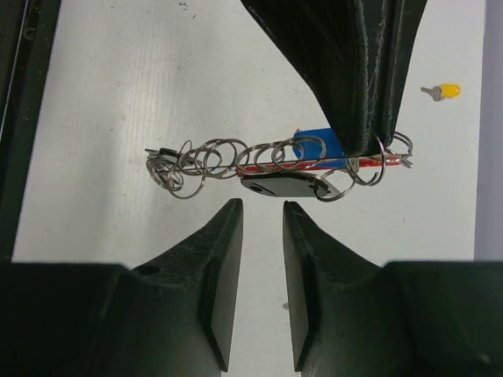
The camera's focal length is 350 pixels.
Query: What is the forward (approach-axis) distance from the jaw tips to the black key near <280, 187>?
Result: 0.3 in
